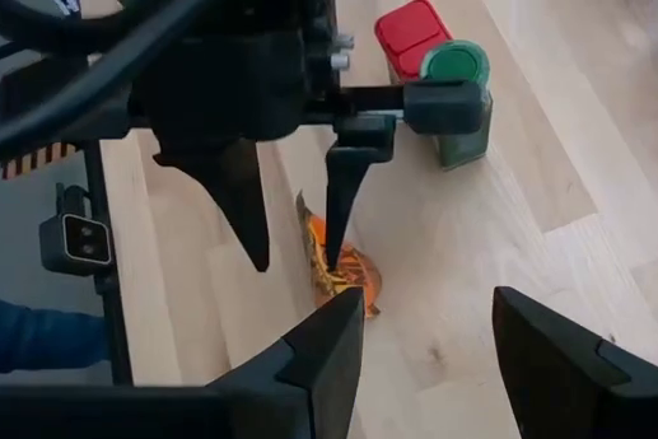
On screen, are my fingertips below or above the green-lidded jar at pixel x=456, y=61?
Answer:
below
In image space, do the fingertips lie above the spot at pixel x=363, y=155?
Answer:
no
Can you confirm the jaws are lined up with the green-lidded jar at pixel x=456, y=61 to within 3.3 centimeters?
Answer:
no
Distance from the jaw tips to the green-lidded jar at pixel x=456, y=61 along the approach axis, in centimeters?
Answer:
19.0 centimeters
